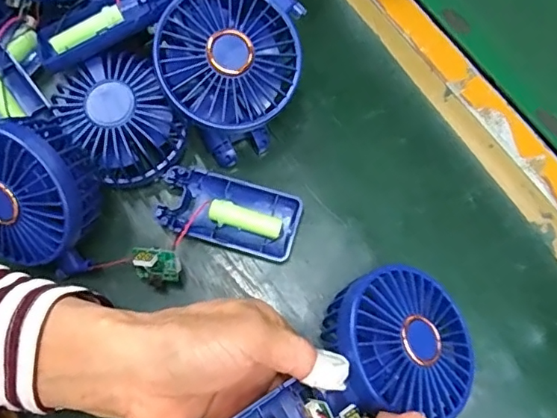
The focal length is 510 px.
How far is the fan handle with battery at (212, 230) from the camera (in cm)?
34.4
